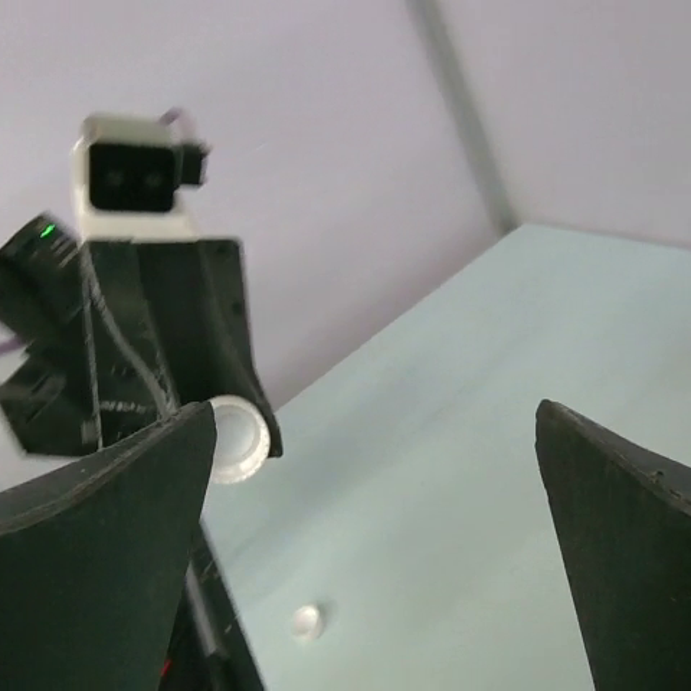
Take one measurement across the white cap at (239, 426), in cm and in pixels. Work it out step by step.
Physical span ≈ 3.1 cm
Edge pixels: (239, 397), (241, 479)
Span in the image = √((241 - 239)² + (479 - 397)²) = 82 px
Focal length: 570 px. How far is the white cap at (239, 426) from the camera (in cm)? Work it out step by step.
Distance = focal length · physical span / span in the image = 570 · 3.1 / 82 = 21.5 cm
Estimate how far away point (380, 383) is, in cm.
80.3
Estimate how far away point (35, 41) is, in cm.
64.1
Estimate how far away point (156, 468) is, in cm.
11.0
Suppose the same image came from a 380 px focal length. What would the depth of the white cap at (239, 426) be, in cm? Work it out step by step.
Distance = focal length · physical span / span in the image = 380 · 3.1 / 82 = 14.4 cm
